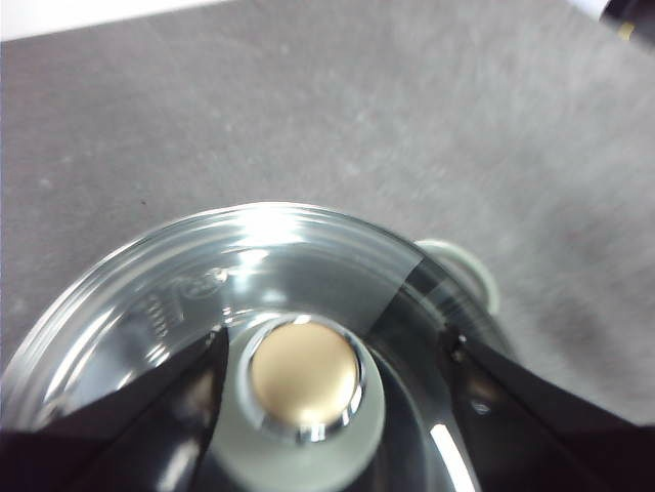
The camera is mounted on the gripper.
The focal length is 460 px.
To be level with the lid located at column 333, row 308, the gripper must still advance 143 millimetres.
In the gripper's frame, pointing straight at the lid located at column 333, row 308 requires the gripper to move down.
